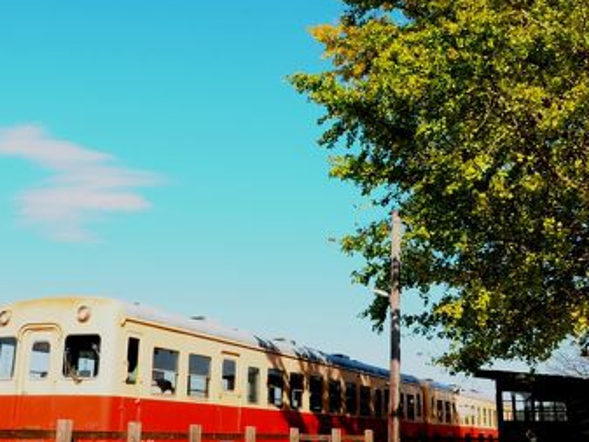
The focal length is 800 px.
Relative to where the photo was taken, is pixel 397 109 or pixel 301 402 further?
pixel 301 402

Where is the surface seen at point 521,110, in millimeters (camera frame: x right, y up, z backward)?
(3857, 1879, -13573)

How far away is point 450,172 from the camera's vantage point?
14.9 m

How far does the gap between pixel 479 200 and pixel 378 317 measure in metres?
6.42

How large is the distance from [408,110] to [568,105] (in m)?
4.33

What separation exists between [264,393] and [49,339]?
611 centimetres

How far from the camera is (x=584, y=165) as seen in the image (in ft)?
44.5

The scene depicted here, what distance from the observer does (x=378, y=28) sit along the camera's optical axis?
17916mm

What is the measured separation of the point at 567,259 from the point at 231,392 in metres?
8.10

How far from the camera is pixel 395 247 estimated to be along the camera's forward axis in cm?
1851

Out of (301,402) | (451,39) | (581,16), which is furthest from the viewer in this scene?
(301,402)

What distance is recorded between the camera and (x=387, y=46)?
17.9 m

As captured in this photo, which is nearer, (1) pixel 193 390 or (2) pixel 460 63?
(2) pixel 460 63

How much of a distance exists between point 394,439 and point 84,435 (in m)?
9.16

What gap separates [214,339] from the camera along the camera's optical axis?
721 inches

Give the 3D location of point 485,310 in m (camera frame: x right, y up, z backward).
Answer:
(3.52, -1.63, -15.05)

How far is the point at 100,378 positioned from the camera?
15442 mm

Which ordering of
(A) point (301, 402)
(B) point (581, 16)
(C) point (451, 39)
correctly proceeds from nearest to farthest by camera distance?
(B) point (581, 16) → (C) point (451, 39) → (A) point (301, 402)

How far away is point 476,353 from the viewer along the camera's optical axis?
1722 cm

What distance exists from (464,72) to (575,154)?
7.89ft

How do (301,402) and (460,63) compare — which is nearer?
(460,63)

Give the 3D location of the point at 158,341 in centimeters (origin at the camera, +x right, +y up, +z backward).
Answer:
(-281, -247, -1660)

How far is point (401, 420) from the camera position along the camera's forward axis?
26617 millimetres
